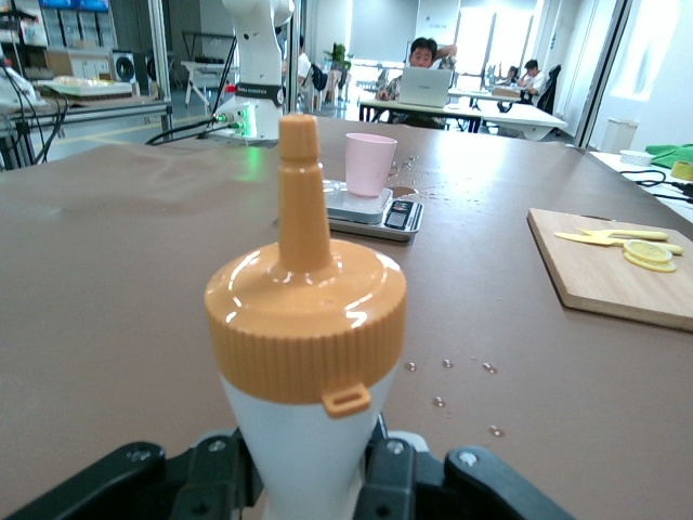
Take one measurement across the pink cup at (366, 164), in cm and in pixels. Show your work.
True size ≈ 6.6 cm
Edges: (346, 162), (390, 167)
Apparent size = √((390 − 346)² + (167 − 162)²) = 44 px
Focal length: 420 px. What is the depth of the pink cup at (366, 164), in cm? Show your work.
Distance = focal length × true size / apparent size = 420 × 6.6 / 44 = 63.0 cm
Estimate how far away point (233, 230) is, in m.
0.572
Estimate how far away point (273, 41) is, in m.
1.066
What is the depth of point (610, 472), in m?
0.264
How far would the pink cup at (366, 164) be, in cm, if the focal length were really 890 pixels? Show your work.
Distance = focal length × true size / apparent size = 890 × 6.6 / 44 = 133.5 cm
